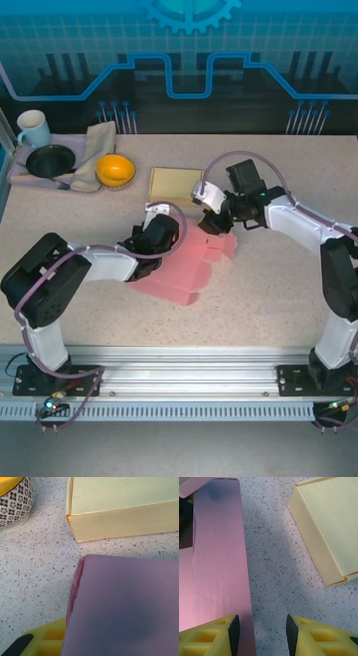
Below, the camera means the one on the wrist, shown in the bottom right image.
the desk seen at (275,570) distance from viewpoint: 8.4 inches
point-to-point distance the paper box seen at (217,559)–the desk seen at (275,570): 4.7 inches
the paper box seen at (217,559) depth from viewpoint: 4.1 inches
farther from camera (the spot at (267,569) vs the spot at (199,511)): the spot at (267,569)
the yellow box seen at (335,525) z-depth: 7.8 inches
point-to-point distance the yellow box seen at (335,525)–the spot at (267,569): 4.2 inches
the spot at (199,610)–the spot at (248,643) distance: 1.5 inches
